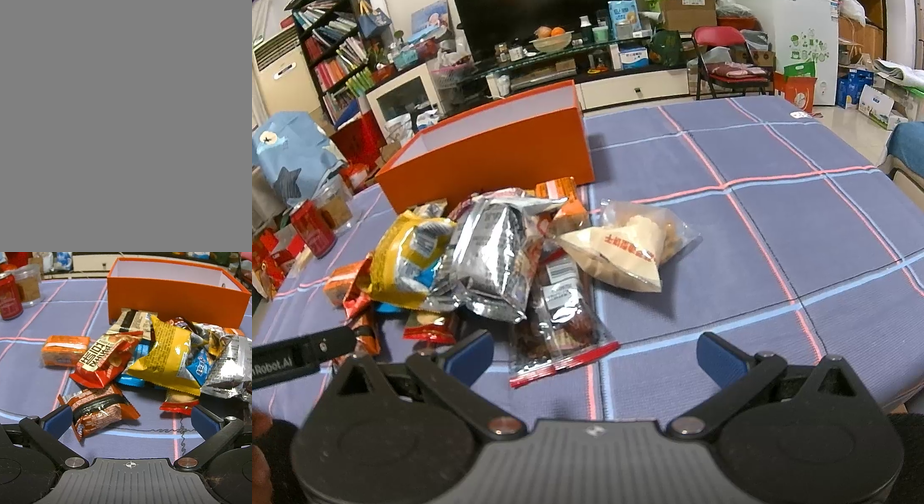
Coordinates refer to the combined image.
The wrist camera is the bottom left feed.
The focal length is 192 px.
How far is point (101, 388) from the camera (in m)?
0.224
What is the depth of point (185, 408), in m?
0.231
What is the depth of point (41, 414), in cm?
23.0
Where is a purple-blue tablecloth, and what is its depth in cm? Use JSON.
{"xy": [1, 365], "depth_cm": 29.1}
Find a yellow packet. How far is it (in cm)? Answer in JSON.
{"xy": [166, 357], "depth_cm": 21.8}
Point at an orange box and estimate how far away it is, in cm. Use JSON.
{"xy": [177, 297], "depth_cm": 33.2}
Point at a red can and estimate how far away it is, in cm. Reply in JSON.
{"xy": [7, 296], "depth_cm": 36.8}
